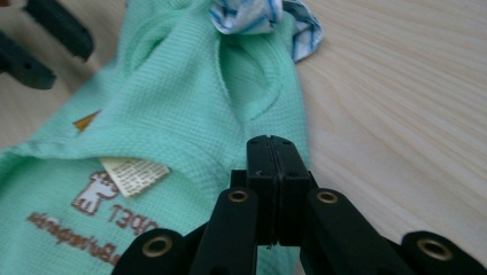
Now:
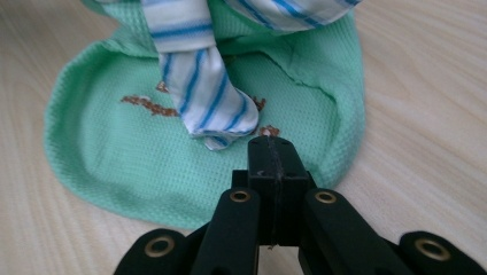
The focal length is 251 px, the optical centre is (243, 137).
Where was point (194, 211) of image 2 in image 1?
hidden
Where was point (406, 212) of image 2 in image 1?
hidden
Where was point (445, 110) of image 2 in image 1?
[363, 142]
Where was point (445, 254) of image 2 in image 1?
on the gripper
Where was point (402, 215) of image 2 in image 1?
hidden
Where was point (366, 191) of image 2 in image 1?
hidden
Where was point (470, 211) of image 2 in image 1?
hidden
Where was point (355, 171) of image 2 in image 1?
hidden
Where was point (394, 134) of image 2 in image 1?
[318, 167]
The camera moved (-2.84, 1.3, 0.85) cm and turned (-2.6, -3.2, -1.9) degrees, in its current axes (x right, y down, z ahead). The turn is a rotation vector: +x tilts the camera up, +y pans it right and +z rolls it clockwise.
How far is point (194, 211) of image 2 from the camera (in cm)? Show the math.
Same point in image 1: hidden, so can't triangulate
Estimated depth: about 11.6 cm
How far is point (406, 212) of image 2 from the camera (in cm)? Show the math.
Same point in image 1: hidden, so can't triangulate
Estimated depth: about 10.8 cm
